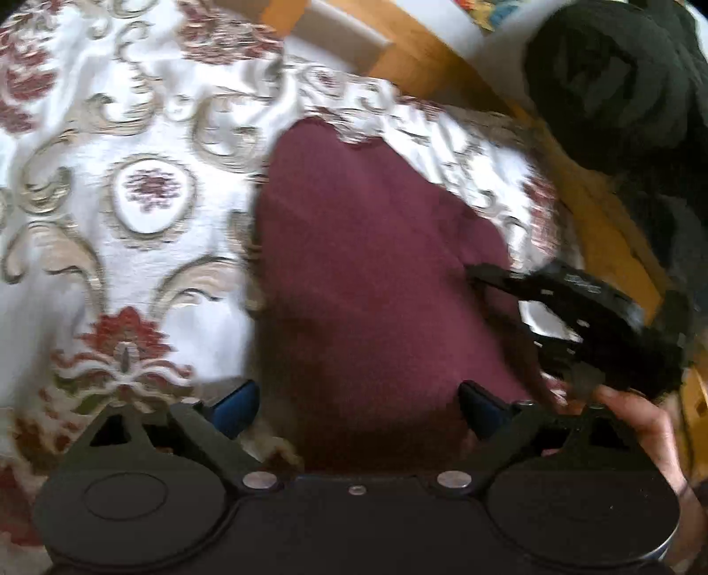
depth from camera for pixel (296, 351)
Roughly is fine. 17cm.
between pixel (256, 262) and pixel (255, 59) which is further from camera Pixel (255, 59).
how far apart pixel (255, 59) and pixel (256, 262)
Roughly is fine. 27cm.
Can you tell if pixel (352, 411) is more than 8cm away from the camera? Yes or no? Yes.
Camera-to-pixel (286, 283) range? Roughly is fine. 18cm.
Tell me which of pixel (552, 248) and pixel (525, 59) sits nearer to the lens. Pixel (525, 59).
